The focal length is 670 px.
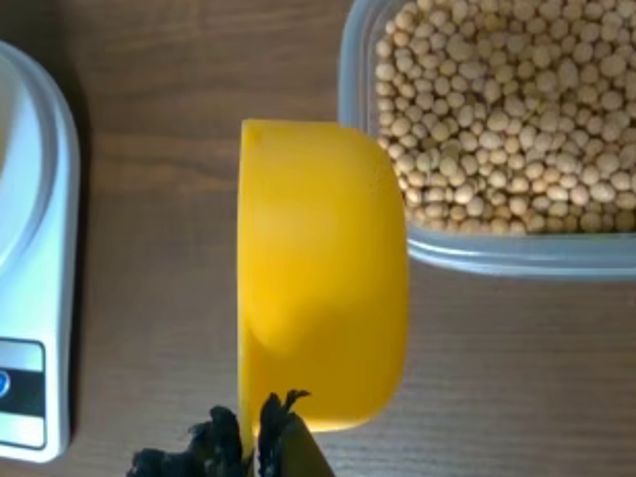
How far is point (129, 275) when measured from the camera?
0.33 metres

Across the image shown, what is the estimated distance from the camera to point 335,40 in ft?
1.05

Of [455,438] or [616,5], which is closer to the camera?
[616,5]

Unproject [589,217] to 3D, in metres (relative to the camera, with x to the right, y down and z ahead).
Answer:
(0.091, -0.007, 0.241)

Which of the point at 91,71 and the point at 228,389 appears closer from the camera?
the point at 228,389

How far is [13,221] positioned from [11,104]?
0.06 metres

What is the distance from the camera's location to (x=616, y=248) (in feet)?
0.74

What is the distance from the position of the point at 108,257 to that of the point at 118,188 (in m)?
0.04

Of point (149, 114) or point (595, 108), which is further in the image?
point (149, 114)

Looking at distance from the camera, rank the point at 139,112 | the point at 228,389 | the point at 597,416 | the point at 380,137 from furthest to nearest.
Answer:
the point at 139,112 → the point at 228,389 → the point at 597,416 → the point at 380,137

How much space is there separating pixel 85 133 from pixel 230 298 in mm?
121

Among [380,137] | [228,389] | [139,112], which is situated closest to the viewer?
[380,137]

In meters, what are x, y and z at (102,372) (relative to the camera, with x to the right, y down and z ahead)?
(-0.111, 0.069, 0.332)

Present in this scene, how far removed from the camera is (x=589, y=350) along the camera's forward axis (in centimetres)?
28.7

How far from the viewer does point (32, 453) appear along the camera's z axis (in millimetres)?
321

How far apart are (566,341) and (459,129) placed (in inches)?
4.02

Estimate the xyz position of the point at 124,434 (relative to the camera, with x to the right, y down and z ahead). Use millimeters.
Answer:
(-97, 99, 327)

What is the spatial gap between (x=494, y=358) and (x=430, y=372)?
27mm

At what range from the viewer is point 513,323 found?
29.4 centimetres

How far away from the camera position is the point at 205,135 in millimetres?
331

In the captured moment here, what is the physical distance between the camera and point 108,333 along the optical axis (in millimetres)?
334

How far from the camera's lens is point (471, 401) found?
0.29 metres

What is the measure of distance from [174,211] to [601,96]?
0.19 meters
